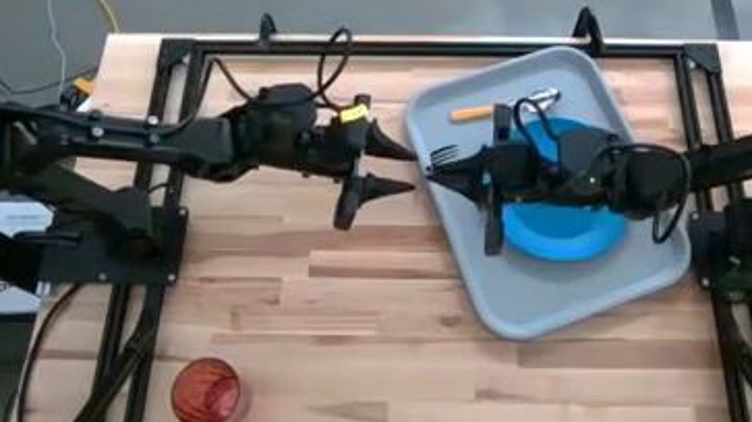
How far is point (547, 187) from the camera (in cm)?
77.3
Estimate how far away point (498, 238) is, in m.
0.755
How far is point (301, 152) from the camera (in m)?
0.829
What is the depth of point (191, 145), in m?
0.775
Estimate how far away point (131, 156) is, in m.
0.746
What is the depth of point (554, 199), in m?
0.782
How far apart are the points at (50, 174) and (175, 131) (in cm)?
15.4
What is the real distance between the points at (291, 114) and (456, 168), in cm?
20.8
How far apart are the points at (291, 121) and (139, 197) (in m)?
0.315
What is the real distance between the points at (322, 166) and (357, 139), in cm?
7.3
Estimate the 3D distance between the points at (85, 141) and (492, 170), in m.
0.456
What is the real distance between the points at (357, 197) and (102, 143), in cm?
29.1
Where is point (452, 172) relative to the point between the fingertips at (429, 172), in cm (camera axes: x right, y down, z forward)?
2.8, 0.0, -0.6
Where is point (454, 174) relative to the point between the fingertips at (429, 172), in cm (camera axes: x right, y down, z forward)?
3.1, 0.3, 0.3
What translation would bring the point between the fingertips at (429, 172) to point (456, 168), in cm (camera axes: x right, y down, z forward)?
3.3, -0.5, -1.2
